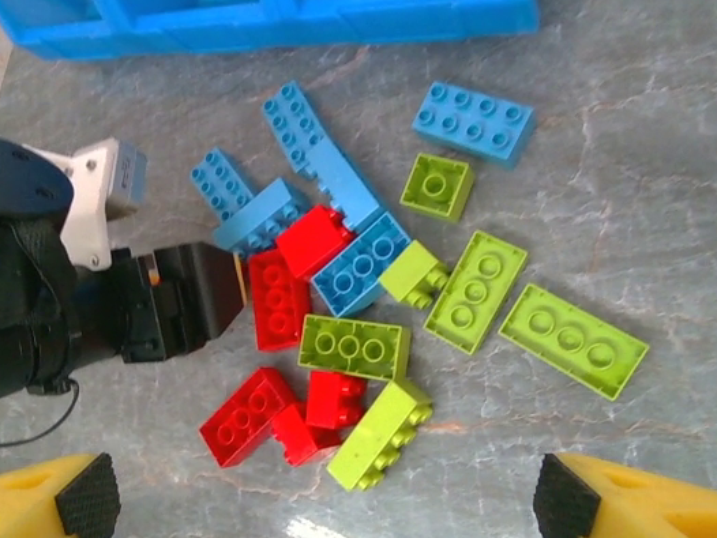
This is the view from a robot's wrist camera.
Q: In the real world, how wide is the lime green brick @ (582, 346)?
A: 0.03 m
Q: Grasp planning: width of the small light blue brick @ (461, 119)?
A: 0.03 m
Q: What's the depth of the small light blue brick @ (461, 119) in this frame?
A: 0.31 m
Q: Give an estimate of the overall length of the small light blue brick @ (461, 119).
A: 0.07 m
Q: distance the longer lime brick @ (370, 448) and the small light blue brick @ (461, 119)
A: 0.20 m
